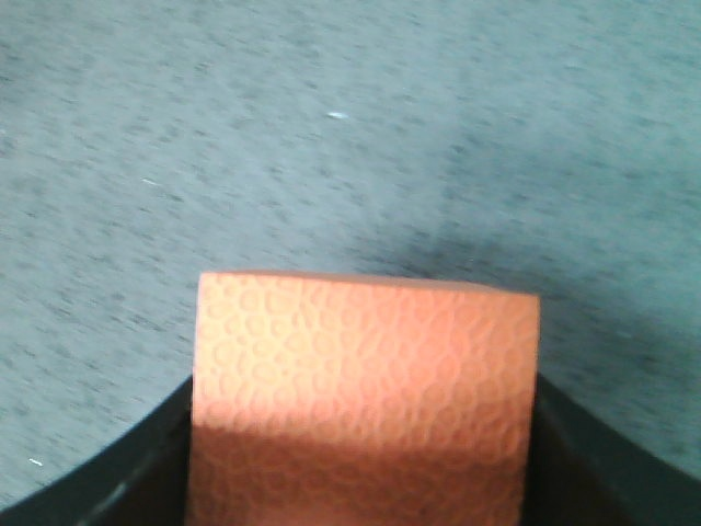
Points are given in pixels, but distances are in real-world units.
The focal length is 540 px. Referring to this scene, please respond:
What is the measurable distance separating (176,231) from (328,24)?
116 mm

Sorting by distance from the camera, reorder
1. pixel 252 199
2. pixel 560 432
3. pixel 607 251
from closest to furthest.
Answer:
pixel 560 432
pixel 607 251
pixel 252 199

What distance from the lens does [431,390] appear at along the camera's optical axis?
0.275 ft

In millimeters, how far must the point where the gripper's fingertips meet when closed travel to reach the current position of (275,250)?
123

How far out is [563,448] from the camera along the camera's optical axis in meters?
0.075

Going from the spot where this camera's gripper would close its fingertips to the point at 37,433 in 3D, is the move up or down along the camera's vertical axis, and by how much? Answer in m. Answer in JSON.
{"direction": "down", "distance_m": 0.045}

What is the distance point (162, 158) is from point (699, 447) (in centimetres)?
24.4

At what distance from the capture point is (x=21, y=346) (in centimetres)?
23.6

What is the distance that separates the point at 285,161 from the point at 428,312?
16.5 cm

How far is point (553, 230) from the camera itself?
0.711ft

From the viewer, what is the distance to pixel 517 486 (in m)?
0.068

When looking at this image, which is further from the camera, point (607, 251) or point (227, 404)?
point (607, 251)

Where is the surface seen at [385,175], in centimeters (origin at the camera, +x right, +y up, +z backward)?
(1.6, 3.2, -23.0)

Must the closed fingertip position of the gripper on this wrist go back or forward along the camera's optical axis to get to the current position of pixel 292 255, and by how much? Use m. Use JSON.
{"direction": "forward", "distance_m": 0.112}

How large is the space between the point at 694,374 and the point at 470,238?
3.74 inches

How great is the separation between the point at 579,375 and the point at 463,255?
0.204 ft

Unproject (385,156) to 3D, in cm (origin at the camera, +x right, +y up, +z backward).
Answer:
(1.6, 4.0, -23.2)

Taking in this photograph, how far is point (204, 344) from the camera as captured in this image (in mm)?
87

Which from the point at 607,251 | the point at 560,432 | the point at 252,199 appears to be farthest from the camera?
the point at 252,199

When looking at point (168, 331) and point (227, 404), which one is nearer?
point (227, 404)

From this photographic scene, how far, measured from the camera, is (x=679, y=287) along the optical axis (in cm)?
20.7

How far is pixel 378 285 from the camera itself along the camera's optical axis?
8.6 centimetres

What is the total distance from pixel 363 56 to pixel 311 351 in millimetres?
187

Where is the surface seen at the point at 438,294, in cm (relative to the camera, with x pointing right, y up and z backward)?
(1.4, -0.7, -8.5)

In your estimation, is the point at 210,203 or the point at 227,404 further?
the point at 210,203

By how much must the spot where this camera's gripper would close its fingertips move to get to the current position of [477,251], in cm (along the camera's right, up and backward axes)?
(5.0, 3.1, -10.3)

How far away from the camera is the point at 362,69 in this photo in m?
0.240
